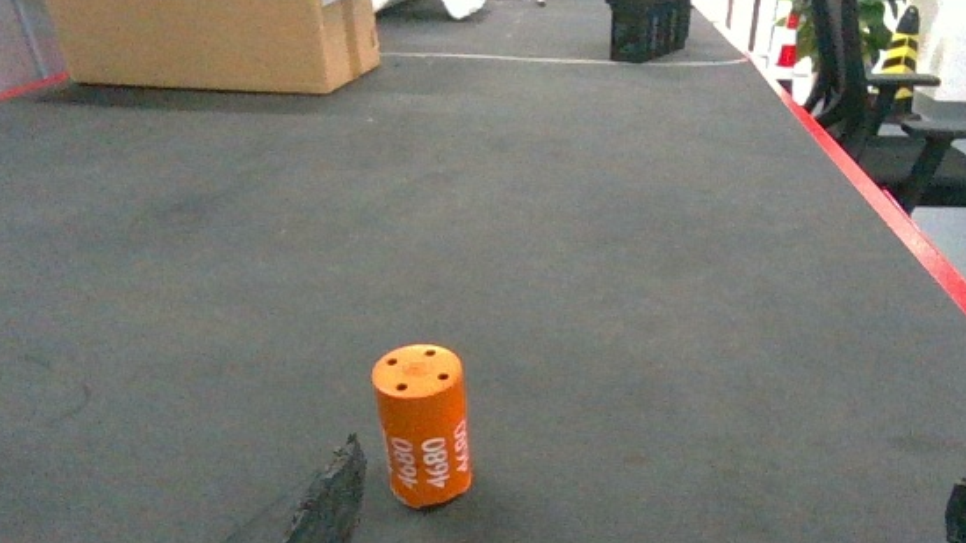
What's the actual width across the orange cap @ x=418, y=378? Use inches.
Just about 1.6in.

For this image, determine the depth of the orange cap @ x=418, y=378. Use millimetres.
About 352mm.

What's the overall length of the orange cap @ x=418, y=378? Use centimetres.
It comes to about 8.7cm.

